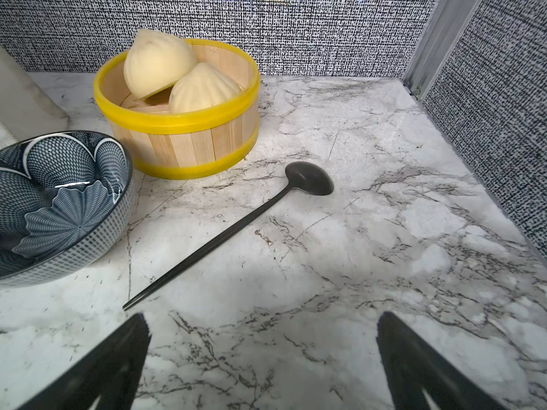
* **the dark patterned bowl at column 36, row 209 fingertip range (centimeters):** 20.4
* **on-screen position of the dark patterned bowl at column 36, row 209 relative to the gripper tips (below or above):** above
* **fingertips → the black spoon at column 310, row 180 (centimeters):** 15.1
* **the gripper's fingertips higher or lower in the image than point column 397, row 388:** higher
